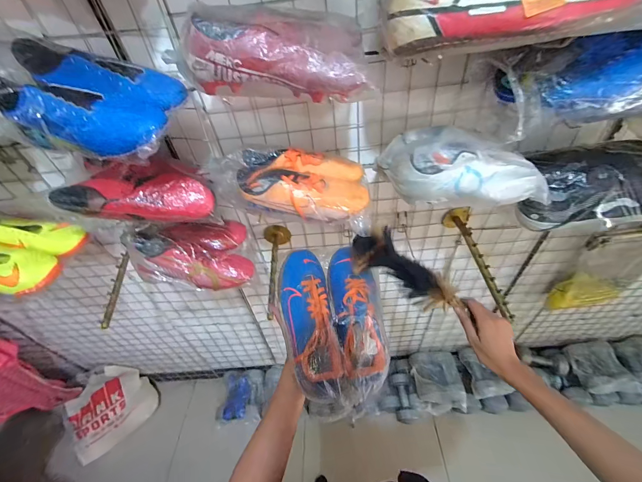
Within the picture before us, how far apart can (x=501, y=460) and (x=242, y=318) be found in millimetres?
1250

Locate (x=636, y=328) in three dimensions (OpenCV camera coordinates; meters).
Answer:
(1.391, 0.387, 1.231)

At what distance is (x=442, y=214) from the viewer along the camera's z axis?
75.8 centimetres

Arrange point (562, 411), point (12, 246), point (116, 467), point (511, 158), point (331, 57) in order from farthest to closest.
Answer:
point (116, 467)
point (12, 246)
point (511, 158)
point (562, 411)
point (331, 57)

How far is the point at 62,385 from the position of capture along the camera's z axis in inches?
51.18

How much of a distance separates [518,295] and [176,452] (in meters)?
1.631

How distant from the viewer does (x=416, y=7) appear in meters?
0.333

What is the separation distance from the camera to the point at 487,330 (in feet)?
1.561

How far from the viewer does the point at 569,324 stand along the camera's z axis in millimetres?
1238

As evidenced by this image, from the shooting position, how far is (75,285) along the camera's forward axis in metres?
0.930

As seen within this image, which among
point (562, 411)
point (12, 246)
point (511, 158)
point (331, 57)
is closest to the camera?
point (331, 57)

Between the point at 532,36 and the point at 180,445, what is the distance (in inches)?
71.43

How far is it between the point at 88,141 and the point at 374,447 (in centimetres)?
145.8

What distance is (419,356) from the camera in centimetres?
134.0

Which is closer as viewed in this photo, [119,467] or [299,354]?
[299,354]

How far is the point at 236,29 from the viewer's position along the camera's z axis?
0.342 meters

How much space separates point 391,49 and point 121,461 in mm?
1814

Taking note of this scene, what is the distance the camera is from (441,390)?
1238 mm

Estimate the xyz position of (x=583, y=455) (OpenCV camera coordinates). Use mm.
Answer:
(352, 287, 374)

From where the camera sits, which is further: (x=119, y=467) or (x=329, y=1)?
(x=119, y=467)

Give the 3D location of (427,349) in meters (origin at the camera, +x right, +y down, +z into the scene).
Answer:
(0.512, 0.520, 1.334)

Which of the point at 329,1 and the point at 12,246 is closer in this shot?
the point at 329,1

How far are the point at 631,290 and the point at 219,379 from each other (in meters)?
1.851
